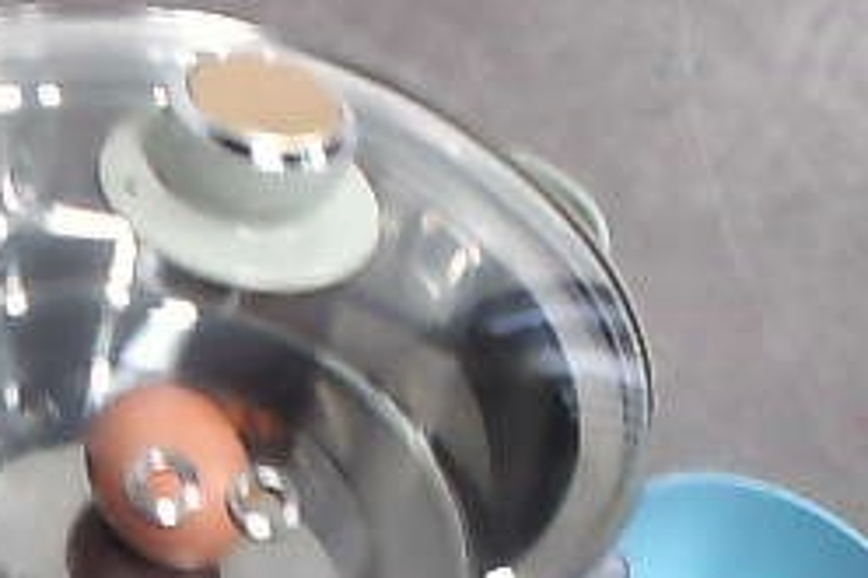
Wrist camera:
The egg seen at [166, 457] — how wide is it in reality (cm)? ~4.1 centimetres
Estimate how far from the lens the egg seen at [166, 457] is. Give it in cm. ~42.4 centimetres
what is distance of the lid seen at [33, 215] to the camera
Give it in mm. ~458 millimetres
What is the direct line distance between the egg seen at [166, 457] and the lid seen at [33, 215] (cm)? ~8.8 centimetres
